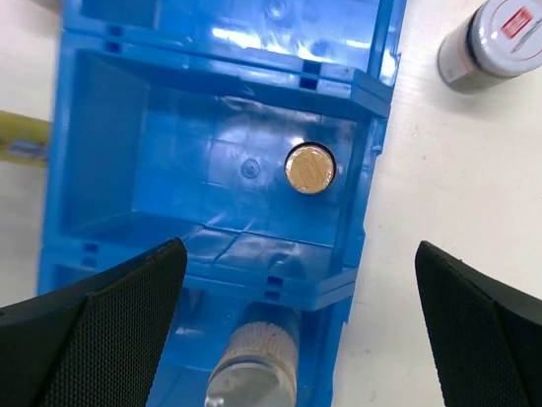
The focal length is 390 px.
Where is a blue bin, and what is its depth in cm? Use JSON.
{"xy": [270, 16], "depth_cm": 35.9}
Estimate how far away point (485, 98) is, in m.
0.368
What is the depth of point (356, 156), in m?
0.350
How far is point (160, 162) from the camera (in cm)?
37.6
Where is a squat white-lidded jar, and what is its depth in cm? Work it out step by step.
Position in the image: (513, 33)
Edges: (475, 12), (528, 71)
Span in the image = √((528 − 475)² + (71 − 12)²) = 79 px
Real span ≈ 5.7 cm
Depth = focal length × real span / span in the image = 390 × 5.7 / 79 = 28.1 cm
